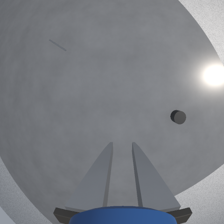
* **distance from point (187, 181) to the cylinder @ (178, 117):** 176 mm.
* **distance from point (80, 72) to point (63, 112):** 91 mm.
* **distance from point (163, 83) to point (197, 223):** 2316 mm.
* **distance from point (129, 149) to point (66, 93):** 174 mm.
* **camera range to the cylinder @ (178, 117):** 200 mm.
